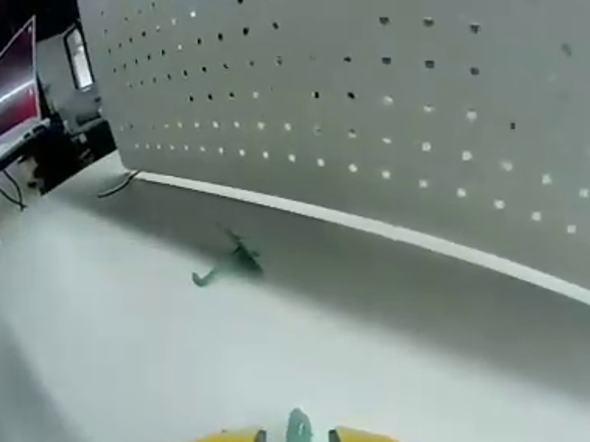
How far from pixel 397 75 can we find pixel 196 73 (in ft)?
0.557

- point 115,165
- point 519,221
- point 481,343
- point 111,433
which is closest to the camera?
point 111,433

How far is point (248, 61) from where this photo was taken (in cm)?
22.5

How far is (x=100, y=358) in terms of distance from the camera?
0.169 meters

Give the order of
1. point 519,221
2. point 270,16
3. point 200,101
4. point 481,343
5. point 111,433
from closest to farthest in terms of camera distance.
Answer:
1. point 111,433
2. point 481,343
3. point 519,221
4. point 270,16
5. point 200,101

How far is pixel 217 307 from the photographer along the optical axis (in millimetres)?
198

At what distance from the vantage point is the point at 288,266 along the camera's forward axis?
223mm

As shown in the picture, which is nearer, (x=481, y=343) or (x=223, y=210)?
(x=481, y=343)

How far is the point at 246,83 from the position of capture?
237 mm

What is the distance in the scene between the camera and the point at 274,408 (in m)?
0.137

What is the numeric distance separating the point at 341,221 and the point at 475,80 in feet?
0.490

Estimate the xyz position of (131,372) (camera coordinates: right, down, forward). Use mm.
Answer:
(-96, 85, 159)

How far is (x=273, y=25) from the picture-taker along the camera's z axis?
198mm

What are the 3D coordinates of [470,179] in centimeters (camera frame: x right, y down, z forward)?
(10.7, -2.9, 18.1)

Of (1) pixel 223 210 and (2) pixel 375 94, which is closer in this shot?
(2) pixel 375 94

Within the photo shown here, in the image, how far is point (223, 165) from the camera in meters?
0.303

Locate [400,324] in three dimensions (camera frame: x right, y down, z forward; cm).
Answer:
(6.0, 5.6, 17.1)

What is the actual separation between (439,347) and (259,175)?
19.9cm

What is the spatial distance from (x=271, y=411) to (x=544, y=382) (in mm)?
146

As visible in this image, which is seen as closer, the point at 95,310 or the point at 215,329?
the point at 215,329

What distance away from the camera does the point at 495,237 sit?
0.615 ft

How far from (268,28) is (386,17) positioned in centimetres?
8.3

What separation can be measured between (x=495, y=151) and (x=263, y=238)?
6.94 inches
